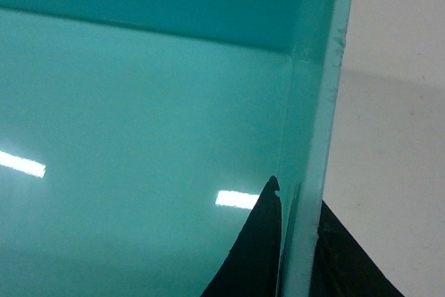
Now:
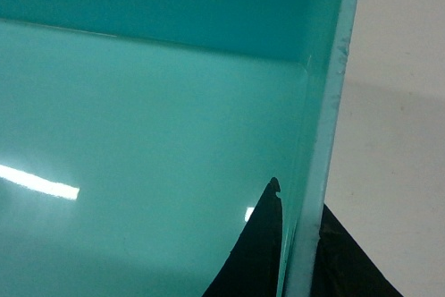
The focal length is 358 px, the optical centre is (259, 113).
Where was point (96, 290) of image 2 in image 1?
[86, 289]
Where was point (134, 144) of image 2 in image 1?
[129, 133]
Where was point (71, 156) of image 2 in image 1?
[59, 145]
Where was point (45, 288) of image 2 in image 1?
[30, 287]
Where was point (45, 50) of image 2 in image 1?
[30, 27]
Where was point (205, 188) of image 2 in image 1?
[206, 182]
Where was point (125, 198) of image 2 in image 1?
[118, 191]
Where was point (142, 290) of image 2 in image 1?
[136, 290]
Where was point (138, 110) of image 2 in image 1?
[133, 96]
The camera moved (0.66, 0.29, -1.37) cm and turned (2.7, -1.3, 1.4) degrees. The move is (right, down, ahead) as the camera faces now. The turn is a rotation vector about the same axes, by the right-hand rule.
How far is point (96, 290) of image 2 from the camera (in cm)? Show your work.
Same point in image 1: (86, 289)
Lens distortion: small
Without the rotation = (86, 289) rotated by (-2.7, 1.3, -1.4) degrees = (96, 313)
Shift in y = 313 - 290 = 23 px
Pixels from centre = 313 - 113 = 200 px
Depth = (focal length · move down - pixels from centre · move ahead) / shift = (358 · 0.29 - 200 · (-1.37)) / 23 = (103.82 - (-274)) / 23 = 377.82 / 23 = 16.4 cm
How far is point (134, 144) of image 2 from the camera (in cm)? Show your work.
Same point in image 1: (129, 133)
Lens distortion: small
Without the rotation = (129, 133) rotated by (-2.7, 1.3, -1.4) degrees = (138, 153)
Shift in y = 153 - 144 = 9 px, too small to triangulate
Depth ≈ 18.6 cm
